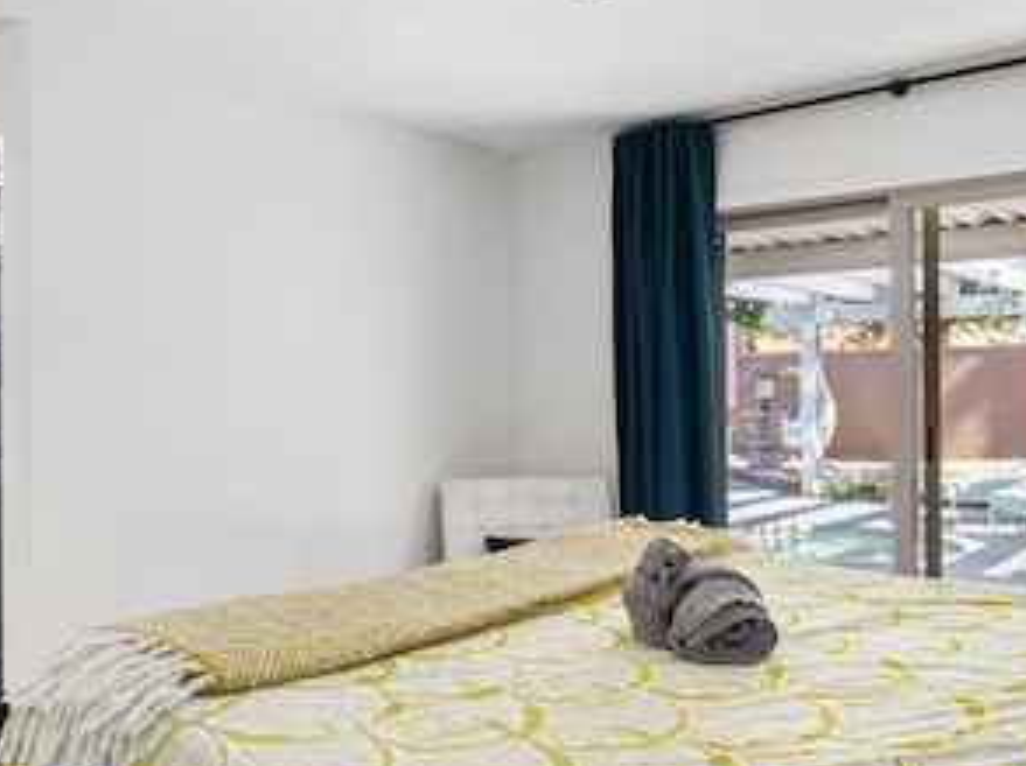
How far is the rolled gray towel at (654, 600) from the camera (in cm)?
205.3
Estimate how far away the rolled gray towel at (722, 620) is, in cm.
190.8
